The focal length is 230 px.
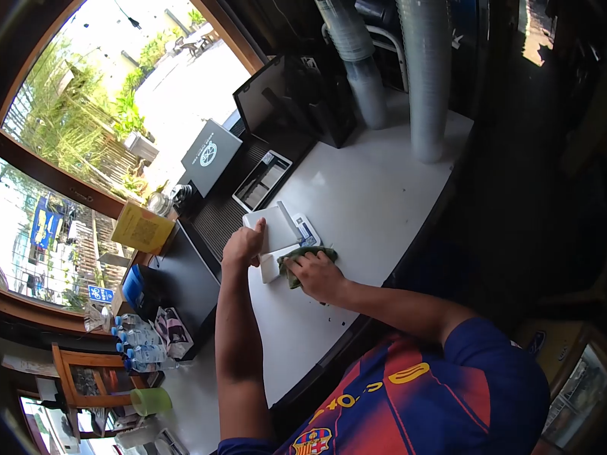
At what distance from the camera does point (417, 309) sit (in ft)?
1.209

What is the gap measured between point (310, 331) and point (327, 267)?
19.0cm

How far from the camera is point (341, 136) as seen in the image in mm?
668

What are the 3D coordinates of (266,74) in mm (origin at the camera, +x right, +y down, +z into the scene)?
(-113, -456, 586)

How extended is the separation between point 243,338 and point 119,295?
627 millimetres

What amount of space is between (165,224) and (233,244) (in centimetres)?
42.0

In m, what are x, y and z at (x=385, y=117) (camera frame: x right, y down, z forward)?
(0.253, -0.339, 0.631)

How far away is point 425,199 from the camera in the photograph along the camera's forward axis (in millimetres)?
542

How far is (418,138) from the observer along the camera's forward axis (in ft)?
1.640

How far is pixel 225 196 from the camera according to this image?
78.9 cm

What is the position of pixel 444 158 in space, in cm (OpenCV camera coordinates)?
(39.0, -19.0, 54.2)

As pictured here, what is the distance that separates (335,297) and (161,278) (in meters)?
0.634

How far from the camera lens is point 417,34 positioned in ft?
0.800

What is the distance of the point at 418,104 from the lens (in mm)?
399

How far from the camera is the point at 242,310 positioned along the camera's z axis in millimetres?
392

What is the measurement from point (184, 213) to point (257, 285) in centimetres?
42.6

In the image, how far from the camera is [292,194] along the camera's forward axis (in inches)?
27.58

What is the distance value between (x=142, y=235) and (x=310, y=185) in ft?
1.946
